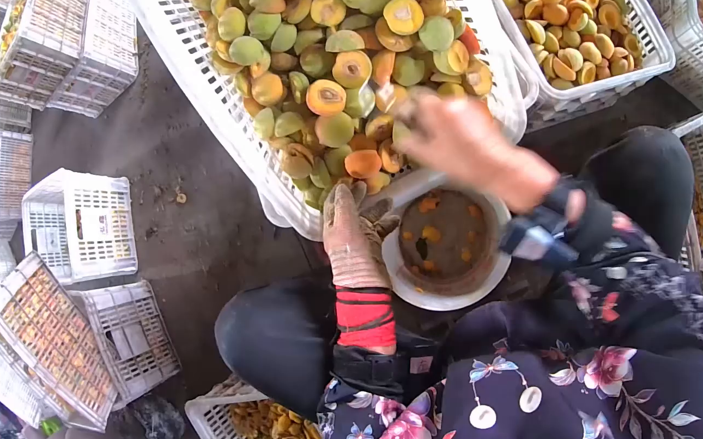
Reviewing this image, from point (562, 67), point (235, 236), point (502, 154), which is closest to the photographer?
point (502, 154)

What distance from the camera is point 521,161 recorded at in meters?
0.281

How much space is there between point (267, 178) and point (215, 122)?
0.103 metres

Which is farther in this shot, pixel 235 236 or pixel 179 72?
pixel 235 236

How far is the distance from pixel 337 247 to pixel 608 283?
28.4 cm

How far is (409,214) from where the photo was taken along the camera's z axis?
2.553 feet

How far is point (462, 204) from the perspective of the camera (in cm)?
72.5

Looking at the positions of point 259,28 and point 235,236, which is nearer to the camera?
point 259,28

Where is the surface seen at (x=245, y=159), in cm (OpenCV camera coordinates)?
(-13.5, -7.4, 40.3)

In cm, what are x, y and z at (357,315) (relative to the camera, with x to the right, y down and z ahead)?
(0.6, 10.5, 35.5)

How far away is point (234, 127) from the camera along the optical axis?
40.2 centimetres

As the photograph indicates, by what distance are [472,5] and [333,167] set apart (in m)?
0.294

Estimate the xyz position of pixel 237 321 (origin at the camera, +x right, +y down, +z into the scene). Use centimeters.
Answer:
(-13.8, 12.4, 37.4)

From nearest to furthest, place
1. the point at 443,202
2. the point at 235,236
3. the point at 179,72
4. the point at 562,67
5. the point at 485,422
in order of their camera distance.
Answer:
the point at 485,422, the point at 179,72, the point at 562,67, the point at 443,202, the point at 235,236

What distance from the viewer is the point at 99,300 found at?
0.794 metres

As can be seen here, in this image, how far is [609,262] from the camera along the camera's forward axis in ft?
0.761

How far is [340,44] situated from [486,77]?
7.71 inches

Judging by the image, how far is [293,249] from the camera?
86.5 cm

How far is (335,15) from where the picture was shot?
36.7cm

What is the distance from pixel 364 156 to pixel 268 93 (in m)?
0.157

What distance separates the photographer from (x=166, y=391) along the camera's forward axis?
102.6 centimetres

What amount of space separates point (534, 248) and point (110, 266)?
44.30 inches
